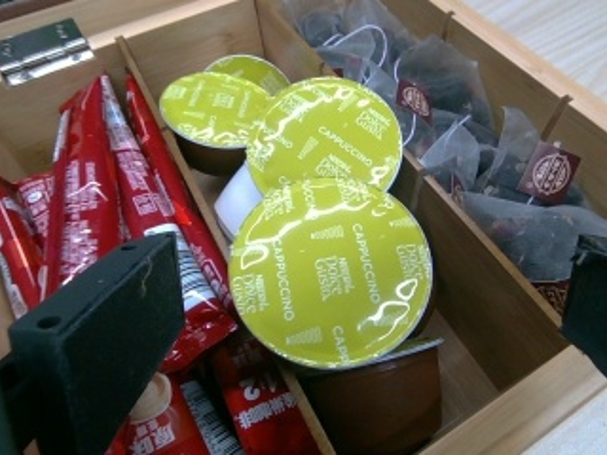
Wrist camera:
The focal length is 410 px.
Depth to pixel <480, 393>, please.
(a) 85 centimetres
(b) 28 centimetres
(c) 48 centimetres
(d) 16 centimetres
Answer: d
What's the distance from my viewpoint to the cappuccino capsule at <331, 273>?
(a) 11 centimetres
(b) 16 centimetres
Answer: a
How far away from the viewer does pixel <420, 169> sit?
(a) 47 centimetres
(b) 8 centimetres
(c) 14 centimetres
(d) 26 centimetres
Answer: c
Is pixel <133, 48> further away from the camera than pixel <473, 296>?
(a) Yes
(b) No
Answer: a
